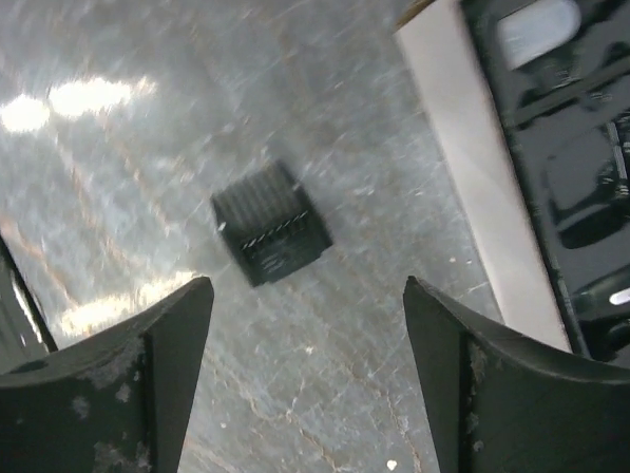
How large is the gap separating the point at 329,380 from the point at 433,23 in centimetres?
19.2

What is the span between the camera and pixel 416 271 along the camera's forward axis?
0.776ft

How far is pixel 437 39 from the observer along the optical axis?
17.5cm

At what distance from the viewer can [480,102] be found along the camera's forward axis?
0.542 ft

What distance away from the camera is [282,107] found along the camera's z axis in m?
0.206

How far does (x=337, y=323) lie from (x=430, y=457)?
115mm

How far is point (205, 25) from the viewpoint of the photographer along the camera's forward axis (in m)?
0.193

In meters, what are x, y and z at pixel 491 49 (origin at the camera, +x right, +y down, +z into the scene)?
(0.070, -0.074, 0.162)

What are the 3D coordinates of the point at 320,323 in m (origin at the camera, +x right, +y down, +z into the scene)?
(0.003, 0.049, 0.234)

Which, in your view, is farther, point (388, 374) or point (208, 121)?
point (388, 374)

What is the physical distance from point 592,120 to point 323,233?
13.3 centimetres

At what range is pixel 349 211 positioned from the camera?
223 millimetres

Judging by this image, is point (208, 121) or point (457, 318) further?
point (208, 121)

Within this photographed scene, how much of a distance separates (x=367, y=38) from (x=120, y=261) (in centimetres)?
16.9

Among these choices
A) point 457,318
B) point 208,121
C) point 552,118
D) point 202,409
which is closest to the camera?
point 457,318

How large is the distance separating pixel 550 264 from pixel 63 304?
0.237 metres

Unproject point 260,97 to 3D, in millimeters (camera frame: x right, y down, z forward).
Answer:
(-27, -69, 204)

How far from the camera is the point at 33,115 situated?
0.190 m

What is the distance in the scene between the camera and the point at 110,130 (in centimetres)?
19.6

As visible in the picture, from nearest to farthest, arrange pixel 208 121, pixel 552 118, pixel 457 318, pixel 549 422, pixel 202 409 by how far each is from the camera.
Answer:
1. pixel 549 422
2. pixel 457 318
3. pixel 552 118
4. pixel 208 121
5. pixel 202 409

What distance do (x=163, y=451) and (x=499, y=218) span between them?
0.173 meters

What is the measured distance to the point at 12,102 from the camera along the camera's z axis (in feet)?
0.615

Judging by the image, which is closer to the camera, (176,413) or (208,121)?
(176,413)
